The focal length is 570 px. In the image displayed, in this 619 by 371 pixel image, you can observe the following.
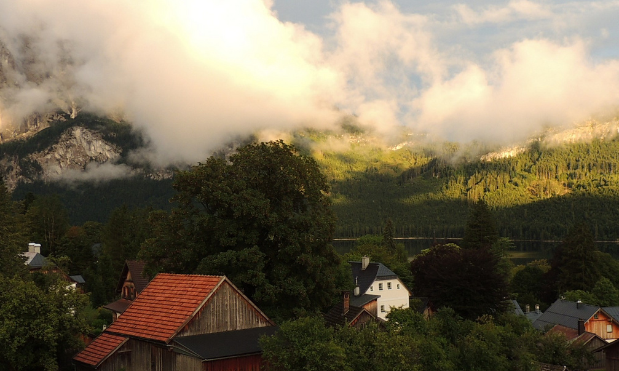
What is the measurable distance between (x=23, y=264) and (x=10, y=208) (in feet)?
132

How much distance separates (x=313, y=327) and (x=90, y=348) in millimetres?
15777

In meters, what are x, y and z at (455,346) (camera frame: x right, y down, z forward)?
(10.09, 11.17, 38.02)

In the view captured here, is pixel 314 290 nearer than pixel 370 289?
Yes

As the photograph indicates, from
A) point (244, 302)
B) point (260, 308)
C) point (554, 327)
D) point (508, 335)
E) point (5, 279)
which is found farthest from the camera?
point (554, 327)

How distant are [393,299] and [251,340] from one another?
48334mm

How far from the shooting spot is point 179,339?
1212 inches

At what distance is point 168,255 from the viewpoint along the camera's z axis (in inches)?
1743

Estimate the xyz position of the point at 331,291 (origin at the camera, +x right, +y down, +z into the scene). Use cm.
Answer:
(184, 853, 4473)

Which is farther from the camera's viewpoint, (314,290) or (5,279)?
(314,290)

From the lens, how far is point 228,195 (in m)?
41.5

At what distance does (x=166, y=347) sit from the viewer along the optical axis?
102 ft

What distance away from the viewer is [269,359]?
1067 inches

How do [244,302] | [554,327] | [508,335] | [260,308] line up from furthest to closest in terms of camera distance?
[554,327], [508,335], [260,308], [244,302]

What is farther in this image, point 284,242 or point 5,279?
point 284,242

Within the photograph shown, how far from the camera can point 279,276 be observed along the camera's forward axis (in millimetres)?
40991

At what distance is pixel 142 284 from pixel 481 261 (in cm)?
3825

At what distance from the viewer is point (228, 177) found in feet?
140

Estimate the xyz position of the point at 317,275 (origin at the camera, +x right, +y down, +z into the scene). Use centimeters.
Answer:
(67, 674, 4192)

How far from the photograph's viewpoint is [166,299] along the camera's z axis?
34.3m

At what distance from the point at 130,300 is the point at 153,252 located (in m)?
21.8

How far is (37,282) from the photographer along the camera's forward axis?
32.9m

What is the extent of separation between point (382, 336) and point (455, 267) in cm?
3770
